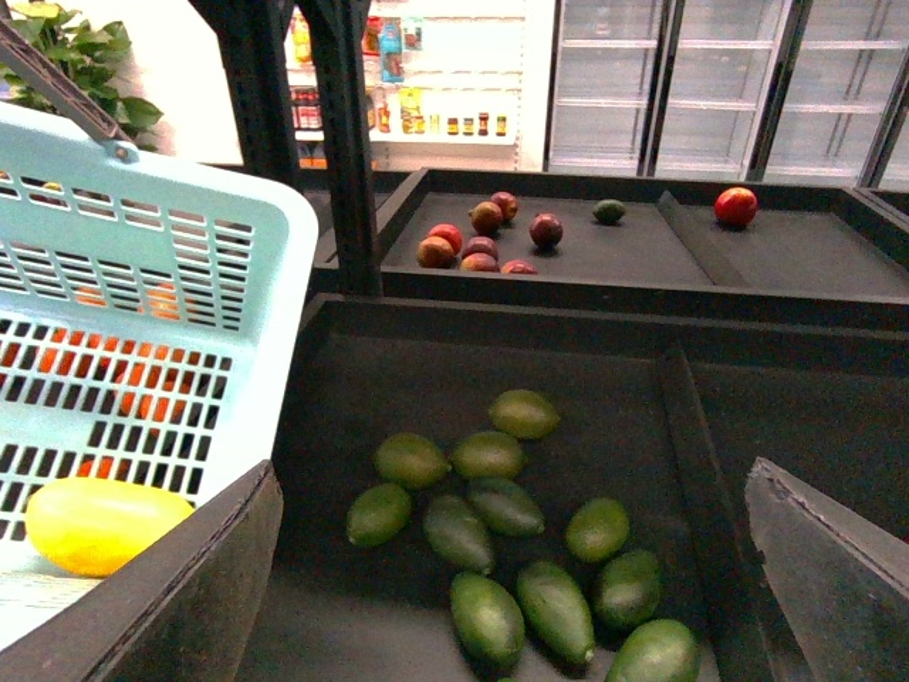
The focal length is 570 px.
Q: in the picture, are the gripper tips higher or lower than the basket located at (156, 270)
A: In the picture, the gripper tips appear lower than the basket located at (156, 270).
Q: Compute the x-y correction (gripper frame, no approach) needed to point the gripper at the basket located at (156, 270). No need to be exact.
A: In gripper coordinates, pointing the fingers straight at the basket located at (156, 270) calls for a shift of 23 centimeters to the left and 9 centimeters down.
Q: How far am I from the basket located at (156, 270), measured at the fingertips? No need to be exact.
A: From the end effector fingertips to the basket located at (156, 270) it is 40 centimeters.
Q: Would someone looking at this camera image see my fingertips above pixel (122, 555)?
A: Yes.
